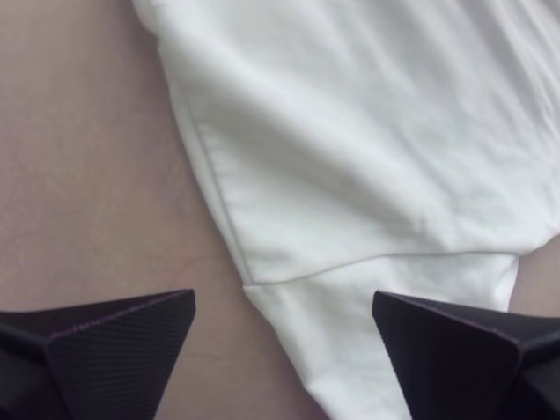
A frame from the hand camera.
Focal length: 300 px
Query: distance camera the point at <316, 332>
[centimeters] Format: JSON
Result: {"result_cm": 14.7}
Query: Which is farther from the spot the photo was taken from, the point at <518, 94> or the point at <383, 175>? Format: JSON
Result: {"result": "point at <518, 94>"}
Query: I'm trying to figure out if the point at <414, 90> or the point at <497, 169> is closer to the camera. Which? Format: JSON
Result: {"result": "point at <414, 90>"}
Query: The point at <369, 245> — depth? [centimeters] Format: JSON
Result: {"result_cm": 15.1}
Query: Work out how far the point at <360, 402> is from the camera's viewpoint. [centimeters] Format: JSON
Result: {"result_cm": 16.0}
